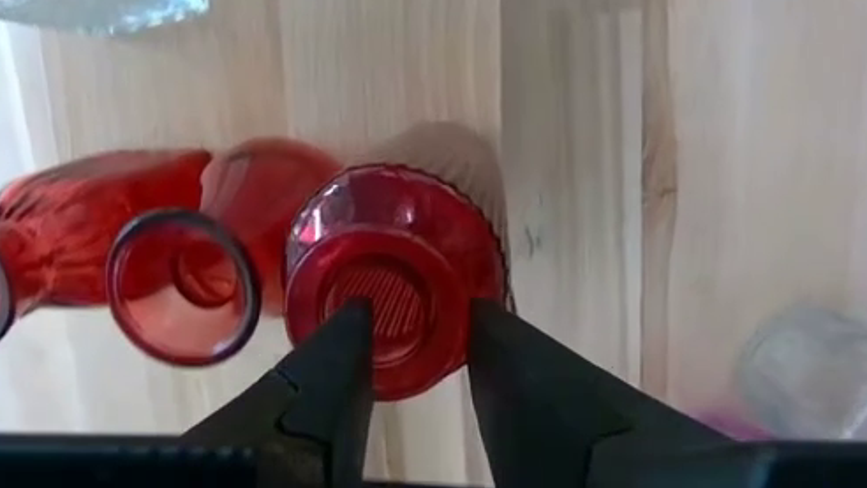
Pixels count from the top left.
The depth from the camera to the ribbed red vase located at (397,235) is 4.4 inches.
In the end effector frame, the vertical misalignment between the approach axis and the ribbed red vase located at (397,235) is 0.6 inches up.
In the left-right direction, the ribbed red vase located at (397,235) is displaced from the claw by 0.2 inches left.
